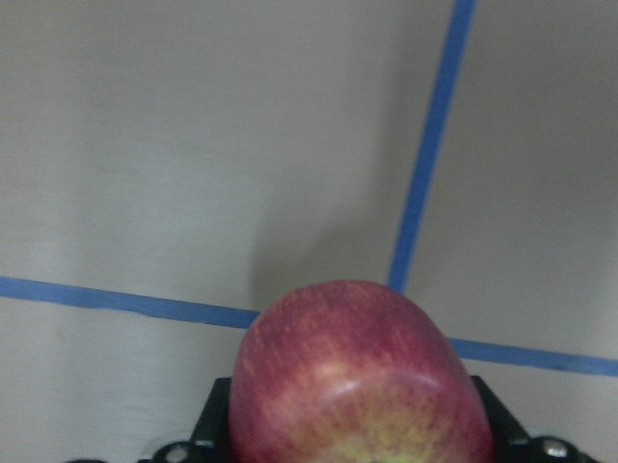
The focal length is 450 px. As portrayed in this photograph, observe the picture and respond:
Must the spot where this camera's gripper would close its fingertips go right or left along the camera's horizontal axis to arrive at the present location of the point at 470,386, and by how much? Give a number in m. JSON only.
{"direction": "right", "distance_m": 0.032}

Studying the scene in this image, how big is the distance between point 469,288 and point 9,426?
0.803 feet

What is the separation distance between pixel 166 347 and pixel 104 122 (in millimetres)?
111

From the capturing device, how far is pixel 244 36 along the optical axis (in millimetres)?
199

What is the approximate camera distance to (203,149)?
0.681 ft

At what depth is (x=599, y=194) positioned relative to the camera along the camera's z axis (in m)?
0.23

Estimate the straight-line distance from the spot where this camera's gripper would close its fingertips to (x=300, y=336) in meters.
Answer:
0.05

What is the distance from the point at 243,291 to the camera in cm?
22.1

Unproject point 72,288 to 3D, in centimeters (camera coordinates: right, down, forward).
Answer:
(-11.5, 2.7, 21.5)

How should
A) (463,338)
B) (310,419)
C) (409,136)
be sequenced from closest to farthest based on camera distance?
(310,419), (409,136), (463,338)

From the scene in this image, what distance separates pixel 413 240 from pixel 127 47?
159 millimetres

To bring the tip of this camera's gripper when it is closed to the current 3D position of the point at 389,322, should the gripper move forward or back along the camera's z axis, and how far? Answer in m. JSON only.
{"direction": "back", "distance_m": 0.035}

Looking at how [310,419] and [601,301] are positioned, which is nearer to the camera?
[310,419]

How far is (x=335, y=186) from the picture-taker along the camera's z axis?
0.706ft

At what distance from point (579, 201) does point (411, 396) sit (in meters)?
0.17

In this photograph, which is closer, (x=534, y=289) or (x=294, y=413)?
(x=294, y=413)

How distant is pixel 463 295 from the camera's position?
0.754ft

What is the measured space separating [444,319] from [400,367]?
0.13m

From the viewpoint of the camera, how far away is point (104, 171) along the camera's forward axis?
0.21m

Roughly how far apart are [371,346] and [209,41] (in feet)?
0.50

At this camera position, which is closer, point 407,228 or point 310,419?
point 310,419

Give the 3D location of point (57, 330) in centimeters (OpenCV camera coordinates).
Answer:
(-12.4, 4.8, 21.8)

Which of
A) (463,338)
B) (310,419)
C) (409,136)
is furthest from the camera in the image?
(463,338)

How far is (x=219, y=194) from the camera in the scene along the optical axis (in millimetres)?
212

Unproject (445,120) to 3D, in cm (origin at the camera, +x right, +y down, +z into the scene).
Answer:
(6.4, -5.4, 21.3)

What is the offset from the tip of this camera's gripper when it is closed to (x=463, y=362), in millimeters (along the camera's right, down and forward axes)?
(68, 11, 77)

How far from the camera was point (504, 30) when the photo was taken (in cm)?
20.7
